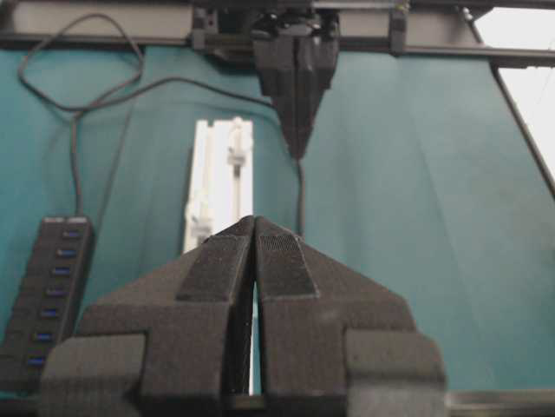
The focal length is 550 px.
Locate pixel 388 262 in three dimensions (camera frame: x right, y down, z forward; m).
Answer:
(0.100, 0.048, 0.431)

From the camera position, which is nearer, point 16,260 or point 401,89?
point 16,260

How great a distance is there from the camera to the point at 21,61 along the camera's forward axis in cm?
58.5

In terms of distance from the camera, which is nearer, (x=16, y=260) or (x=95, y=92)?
(x=16, y=260)

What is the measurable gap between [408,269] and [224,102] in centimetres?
23.3

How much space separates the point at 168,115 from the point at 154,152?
46 mm

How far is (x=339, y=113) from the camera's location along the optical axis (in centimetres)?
53.4

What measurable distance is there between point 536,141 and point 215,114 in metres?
0.302

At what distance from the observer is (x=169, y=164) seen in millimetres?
498

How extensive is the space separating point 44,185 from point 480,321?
358 millimetres

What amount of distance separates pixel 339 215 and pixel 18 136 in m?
0.292

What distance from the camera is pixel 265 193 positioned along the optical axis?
1.532ft

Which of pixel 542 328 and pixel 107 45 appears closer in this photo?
pixel 542 328

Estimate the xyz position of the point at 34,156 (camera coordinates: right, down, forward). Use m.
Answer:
(-0.191, -0.036, 0.507)

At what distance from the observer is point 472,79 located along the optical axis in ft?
1.927

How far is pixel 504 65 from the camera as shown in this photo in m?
0.600

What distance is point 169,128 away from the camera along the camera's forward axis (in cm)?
52.3

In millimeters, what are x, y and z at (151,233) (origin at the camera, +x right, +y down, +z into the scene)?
(-79, 27, 446)

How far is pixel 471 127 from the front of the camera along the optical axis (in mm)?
543

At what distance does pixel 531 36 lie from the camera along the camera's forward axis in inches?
24.28

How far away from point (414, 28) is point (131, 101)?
1.020 ft
